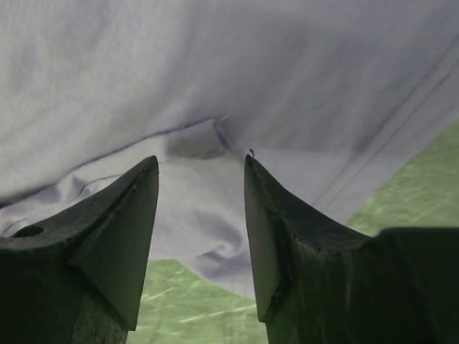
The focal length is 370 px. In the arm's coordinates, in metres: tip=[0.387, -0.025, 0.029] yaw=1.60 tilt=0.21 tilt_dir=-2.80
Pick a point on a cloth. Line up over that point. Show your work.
Cloth: at (328, 30)
Where the gripper would land: (203, 138)
Offset right in the picture ≈ 0.045 m
Offset up in the picture ≈ 0.053 m
Picture right, in the arm's axes = (cos(yaw), sin(yaw)) = (cos(1.60), sin(1.60)) = (-0.029, 1.000)
Picture up, in the arm's axes = (-sin(yaw), cos(yaw)) = (-1.000, -0.029)
Move = offset right × picture right + offset up × picture up = 0.045 × (-0.029, 1.000) + 0.053 × (-1.000, -0.029) = (-0.054, 0.043) m
New position = tip + move = (0.387, -0.025) + (-0.054, 0.043) = (0.333, 0.018) m
Length of the move = √((-0.054)² + 0.043²) = 0.069 m
Lined up before the move (within 0.02 m)? 0.069 ≥ 0.02, so no
